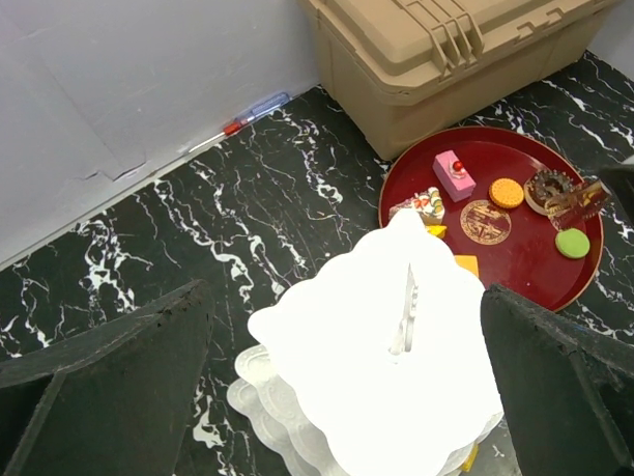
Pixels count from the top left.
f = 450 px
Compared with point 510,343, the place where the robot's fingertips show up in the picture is higher.
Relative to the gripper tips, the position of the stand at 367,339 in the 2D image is lower.
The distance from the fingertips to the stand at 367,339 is 160 mm.
